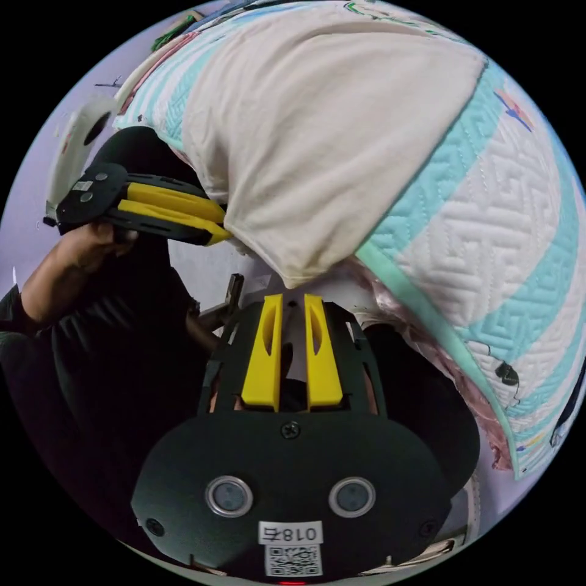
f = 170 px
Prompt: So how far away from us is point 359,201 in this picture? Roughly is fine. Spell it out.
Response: Ninety-four millimetres.

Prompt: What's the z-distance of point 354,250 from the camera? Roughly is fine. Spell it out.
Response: One hundred twenty-six millimetres.

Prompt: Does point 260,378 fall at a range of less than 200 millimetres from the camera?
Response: Yes.

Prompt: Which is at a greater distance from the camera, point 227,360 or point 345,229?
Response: Point 345,229.

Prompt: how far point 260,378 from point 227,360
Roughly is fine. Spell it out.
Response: Nineteen millimetres.

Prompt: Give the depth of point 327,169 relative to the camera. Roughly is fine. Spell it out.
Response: Ninety-two millimetres.

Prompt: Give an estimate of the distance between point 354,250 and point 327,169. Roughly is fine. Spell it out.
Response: Sixty-three millimetres.

